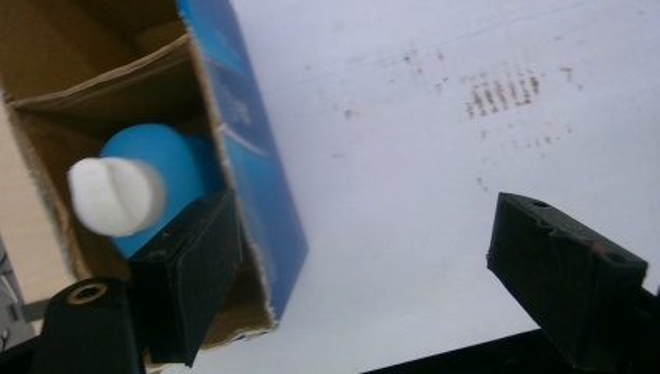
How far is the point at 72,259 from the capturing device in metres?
0.17

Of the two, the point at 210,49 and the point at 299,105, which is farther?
the point at 299,105

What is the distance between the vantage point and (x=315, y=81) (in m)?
0.32

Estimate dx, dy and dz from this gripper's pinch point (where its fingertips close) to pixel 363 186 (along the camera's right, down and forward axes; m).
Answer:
(0.023, -0.009, 0.218)

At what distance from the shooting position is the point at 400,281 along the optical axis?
1.112 feet

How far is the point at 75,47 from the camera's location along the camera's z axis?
0.736ft

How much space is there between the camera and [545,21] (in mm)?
317

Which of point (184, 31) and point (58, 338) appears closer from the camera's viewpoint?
point (58, 338)

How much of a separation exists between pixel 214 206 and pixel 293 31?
276 millimetres

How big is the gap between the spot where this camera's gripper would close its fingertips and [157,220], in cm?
9.7

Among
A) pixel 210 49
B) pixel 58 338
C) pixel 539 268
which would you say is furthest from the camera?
pixel 210 49

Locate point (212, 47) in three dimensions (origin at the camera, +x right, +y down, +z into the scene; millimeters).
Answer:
(-66, -78, 189)

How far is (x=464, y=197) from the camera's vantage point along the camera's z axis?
33.1 centimetres

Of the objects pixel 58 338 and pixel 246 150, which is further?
pixel 246 150

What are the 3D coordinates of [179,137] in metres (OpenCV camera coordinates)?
(-0.077, -0.025, 0.173)

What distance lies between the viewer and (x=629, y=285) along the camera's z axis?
0.203 feet

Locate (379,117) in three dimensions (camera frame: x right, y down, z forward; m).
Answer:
(0.047, -0.067, 0.326)

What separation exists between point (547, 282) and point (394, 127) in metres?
0.26

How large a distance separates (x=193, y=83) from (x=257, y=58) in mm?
114

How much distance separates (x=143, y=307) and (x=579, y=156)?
15.20 inches

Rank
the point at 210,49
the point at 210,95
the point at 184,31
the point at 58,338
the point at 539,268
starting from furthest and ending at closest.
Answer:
the point at 184,31, the point at 210,49, the point at 210,95, the point at 539,268, the point at 58,338

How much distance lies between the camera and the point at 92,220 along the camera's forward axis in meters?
0.14

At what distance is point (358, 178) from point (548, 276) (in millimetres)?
257

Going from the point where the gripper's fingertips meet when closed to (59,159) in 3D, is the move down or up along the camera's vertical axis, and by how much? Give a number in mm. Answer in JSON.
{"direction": "up", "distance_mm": 23}

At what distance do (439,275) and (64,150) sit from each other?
318 mm

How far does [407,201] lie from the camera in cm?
33.2

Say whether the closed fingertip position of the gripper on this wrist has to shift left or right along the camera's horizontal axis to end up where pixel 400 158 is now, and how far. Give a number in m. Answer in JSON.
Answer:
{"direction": "right", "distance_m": 0.059}
